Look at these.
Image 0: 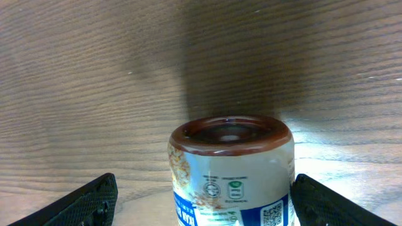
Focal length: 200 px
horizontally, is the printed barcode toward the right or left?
Right.
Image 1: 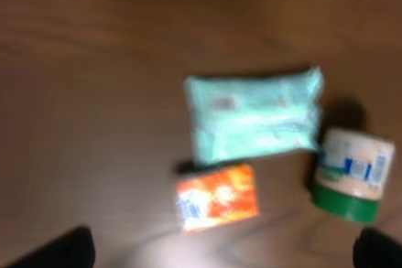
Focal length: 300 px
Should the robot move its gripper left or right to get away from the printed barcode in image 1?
Left.
